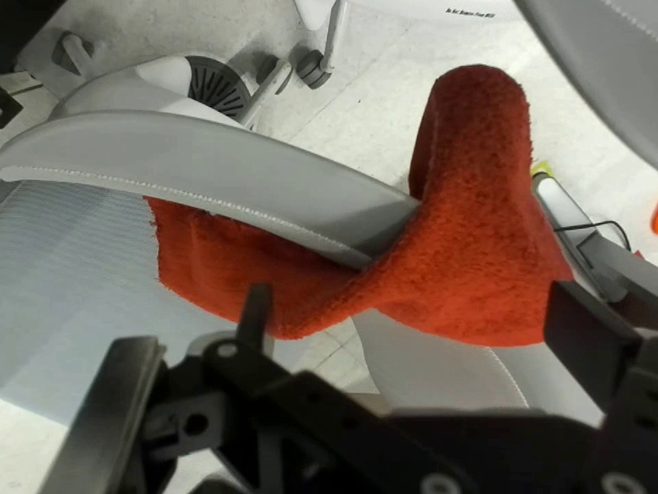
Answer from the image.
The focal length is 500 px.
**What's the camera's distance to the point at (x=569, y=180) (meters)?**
1.274

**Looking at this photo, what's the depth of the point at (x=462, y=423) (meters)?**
0.098

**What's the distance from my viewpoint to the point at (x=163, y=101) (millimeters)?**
554

